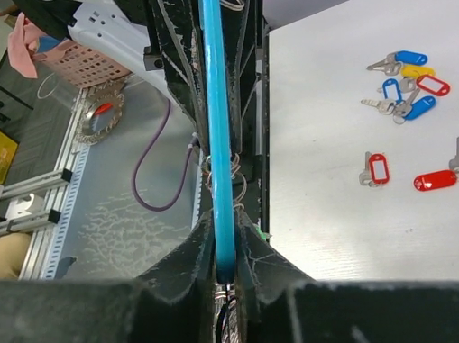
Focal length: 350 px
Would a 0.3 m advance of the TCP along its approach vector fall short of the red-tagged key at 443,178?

No

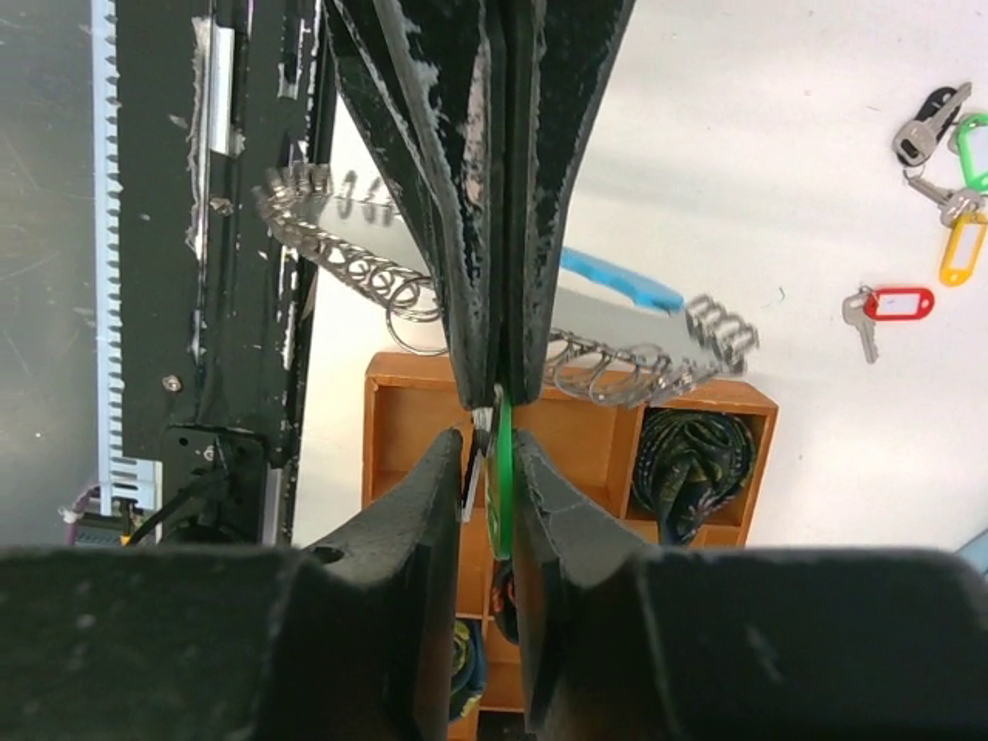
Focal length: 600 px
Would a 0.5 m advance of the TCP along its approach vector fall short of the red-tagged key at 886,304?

No

